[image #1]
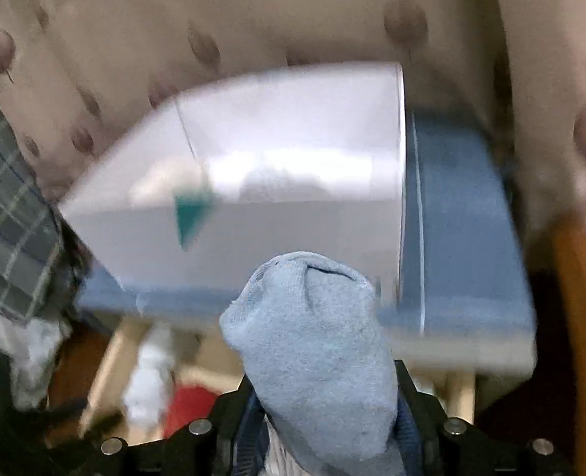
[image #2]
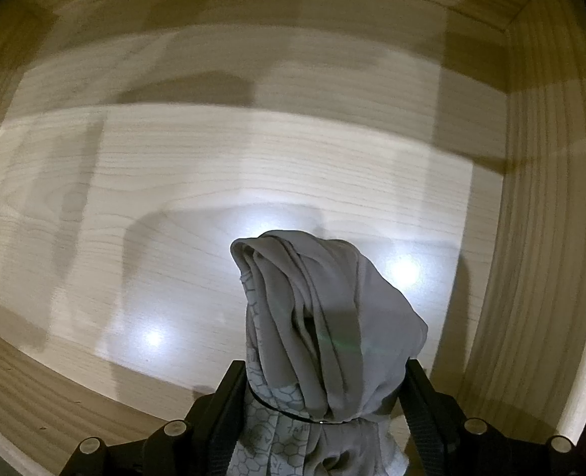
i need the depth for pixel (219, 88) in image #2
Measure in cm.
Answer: It's 14.3 cm away.
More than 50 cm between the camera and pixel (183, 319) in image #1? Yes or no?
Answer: No
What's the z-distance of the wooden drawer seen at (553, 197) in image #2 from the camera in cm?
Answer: About 9.0 cm from the camera.
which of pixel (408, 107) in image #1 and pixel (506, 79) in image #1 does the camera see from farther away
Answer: Pixel (408, 107) in image #1 is farther.
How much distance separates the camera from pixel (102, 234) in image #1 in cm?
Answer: The camera is 22.9 cm from pixel (102, 234) in image #1.
